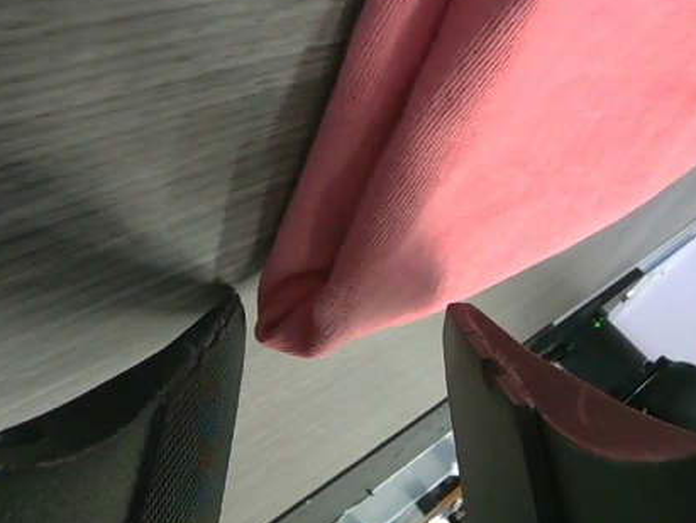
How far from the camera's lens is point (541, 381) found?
0.094 meters

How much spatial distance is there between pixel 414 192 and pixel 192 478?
61mm

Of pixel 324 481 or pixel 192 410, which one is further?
pixel 324 481

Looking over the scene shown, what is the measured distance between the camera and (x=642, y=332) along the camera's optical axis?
92.2 cm

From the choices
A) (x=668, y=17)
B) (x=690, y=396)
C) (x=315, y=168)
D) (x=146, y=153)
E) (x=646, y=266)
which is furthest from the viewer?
(x=646, y=266)

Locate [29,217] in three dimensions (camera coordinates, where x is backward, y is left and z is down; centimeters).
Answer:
(-9.2, 4.4, -0.6)

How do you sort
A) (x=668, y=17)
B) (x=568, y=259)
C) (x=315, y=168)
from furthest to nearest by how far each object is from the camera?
(x=568, y=259) > (x=668, y=17) > (x=315, y=168)

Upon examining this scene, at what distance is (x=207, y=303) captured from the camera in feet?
0.472

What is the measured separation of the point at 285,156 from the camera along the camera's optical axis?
120 millimetres

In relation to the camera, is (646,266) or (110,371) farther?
(646,266)

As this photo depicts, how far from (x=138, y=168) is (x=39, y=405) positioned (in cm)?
6.0

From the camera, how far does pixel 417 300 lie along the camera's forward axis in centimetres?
16.5

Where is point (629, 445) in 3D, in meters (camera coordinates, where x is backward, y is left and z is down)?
(-0.066, -0.028, 0.018)

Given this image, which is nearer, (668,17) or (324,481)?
(668,17)

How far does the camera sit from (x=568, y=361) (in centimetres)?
58.5

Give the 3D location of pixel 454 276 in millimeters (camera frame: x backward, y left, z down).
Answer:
(-170, -27, 4)

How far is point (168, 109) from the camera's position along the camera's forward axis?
0.305 feet

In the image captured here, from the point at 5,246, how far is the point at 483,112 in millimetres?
79

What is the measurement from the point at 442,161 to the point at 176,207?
0.047m

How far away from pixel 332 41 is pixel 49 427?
0.223 ft

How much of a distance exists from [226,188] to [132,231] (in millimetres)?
17

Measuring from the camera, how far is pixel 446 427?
1.818 ft

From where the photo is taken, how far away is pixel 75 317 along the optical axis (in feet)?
0.382
